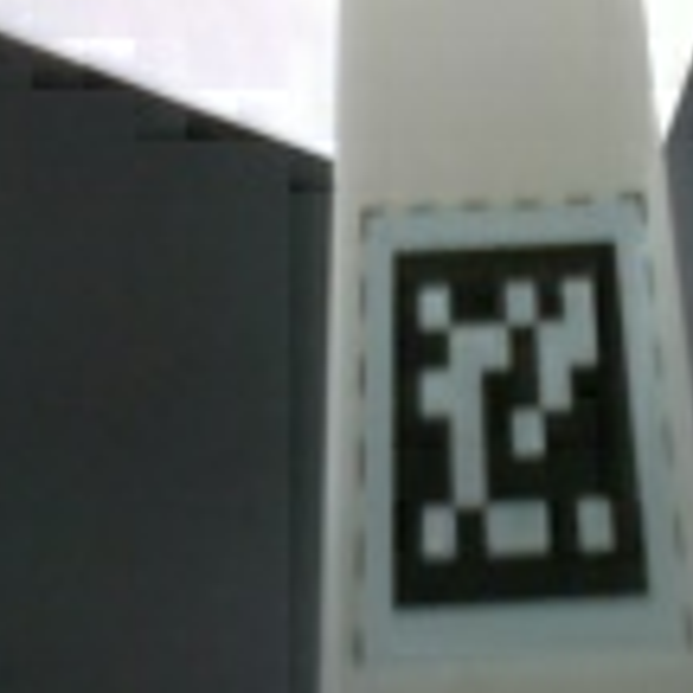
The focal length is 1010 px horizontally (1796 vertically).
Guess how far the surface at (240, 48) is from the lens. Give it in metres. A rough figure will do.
The camera sees the surface at (240, 48) at a depth of 0.17 metres.
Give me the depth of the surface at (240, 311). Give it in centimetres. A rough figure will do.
The surface at (240, 311) is at a depth of 23 centimetres.
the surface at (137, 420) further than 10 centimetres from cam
Yes
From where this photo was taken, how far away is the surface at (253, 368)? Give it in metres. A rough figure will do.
The estimated depth of the surface at (253, 368) from the camera is 0.24 metres.
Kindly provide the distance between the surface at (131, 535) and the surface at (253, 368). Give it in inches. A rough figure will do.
The straight-line distance between the surface at (131, 535) and the surface at (253, 368) is 2 inches.
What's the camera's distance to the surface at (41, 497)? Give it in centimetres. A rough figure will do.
The camera is separated from the surface at (41, 497) by 26 centimetres.
